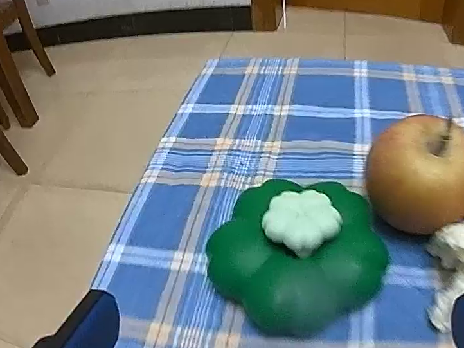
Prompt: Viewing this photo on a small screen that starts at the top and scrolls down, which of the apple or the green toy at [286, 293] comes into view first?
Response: the apple

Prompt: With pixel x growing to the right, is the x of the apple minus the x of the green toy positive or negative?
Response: positive

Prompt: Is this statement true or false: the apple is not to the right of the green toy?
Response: false

